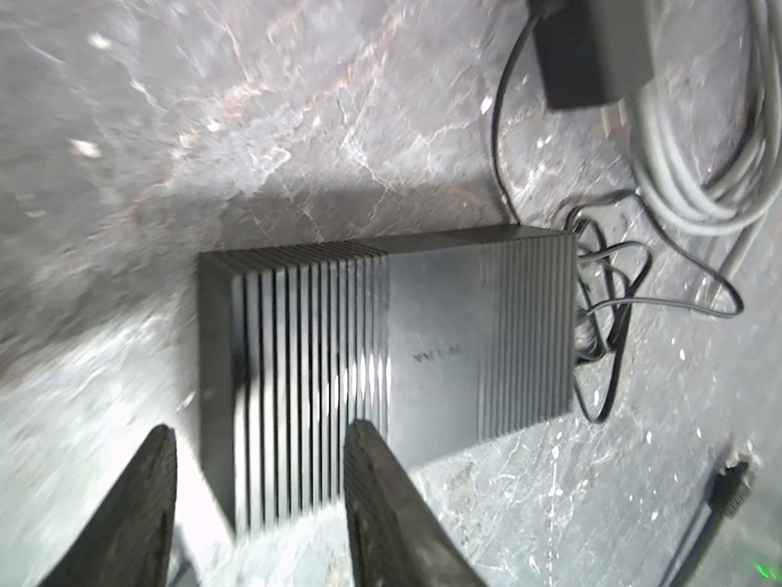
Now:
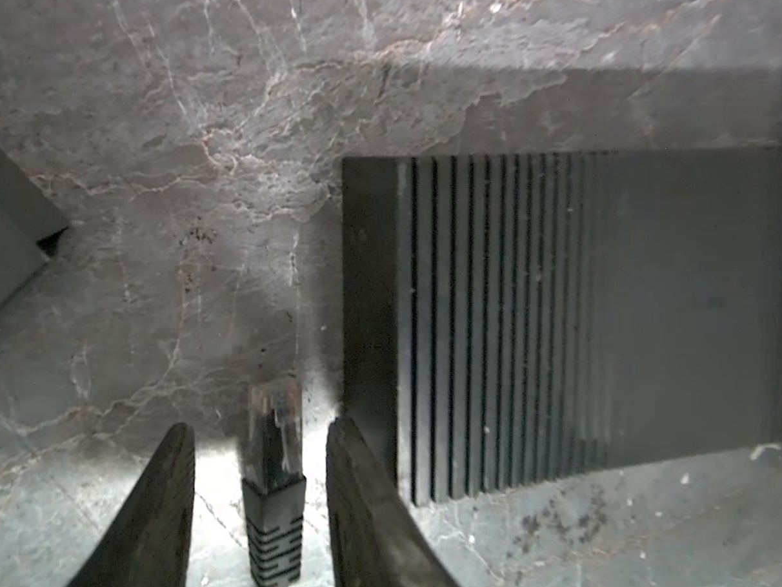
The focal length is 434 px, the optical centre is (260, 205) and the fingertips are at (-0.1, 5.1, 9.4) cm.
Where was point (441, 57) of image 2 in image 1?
[183, 186]
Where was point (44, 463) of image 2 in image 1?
out of view
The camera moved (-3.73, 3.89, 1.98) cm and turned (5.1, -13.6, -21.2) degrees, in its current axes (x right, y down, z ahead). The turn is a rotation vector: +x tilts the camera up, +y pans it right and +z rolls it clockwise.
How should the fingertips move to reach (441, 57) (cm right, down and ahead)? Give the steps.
Match in image 1: (183, 186)
Lens distortion: small
Corrected for the turn = (183, 186) rotated by (-5.1, 13.6, 21.2) degrees = (289, 217)
Shift in y = 217 - 57 = 160 px
Pixels from centre = 217 - 205 = 12 px
Depth = (focal length * move down - pixels from centre * move ahead) / shift = (434 * 3.89 - 12 * 1.98) / 160 = (1688.26 - 23.76) / 160 = 1664.5 / 160 = 10.4 cm
Right of the camera ≈ 4.4 cm
Down from the camera ≈ -3.3 cm
Offset = (right, down, depth) - fingertips = (4.4, -3.3, 10.4) - (-0.1, 5.1, 9.4) = (4.5, -8.4, 1.0) cm
Would closing now pinch that exact spot? no
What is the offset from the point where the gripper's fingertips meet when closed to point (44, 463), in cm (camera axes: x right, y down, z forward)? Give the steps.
Match in image 1: out of view, so can't triangulate
Estimated depth ≈ 10.1 cm
Right of the camera ≈ -5.0 cm
Down from the camera ≈ 5.6 cm
Offset = (right, down, depth) - fingertips = (-5.0, 5.6, 10.1) - (-0.1, 5.1, 9.4) = (-4.9, 0.5, 0.7) cm
Would closing now pinch that exact spot? maybe
